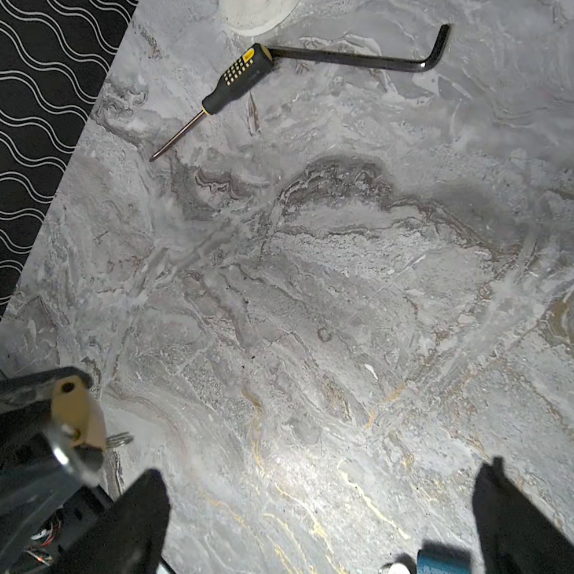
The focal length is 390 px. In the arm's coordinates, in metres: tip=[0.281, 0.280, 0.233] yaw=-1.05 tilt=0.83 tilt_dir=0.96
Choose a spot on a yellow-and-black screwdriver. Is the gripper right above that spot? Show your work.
Yellow-and-black screwdriver: pixel (252, 65)
Going straight down, the gripper lands at: (442, 415)
Offset right in the picture ~ -0.161 m
Offset up in the picture ~ 0.325 m
Picture right, in the arm's axes = (cos(yaw), sin(yaw)) = (cos(-1.05), sin(-1.05)) = (0.498, -0.867)
Picture up, in the arm's axes = (-sin(yaw), cos(yaw)) = (0.867, 0.498)
Move = offset right * picture right + offset up * picture up = -0.161 * (0.498, -0.867) + 0.325 * (0.867, 0.498) = (0.202, 0.301) m
New position = tip + move = (0.281, 0.280) + (0.202, 0.301) = (0.483, 0.581) m
Distance to move = sqrt(0.202**2 + 0.301**2) = 0.362 m
Lined up (within 0.02 m)? 0.362 >= 0.02, so no
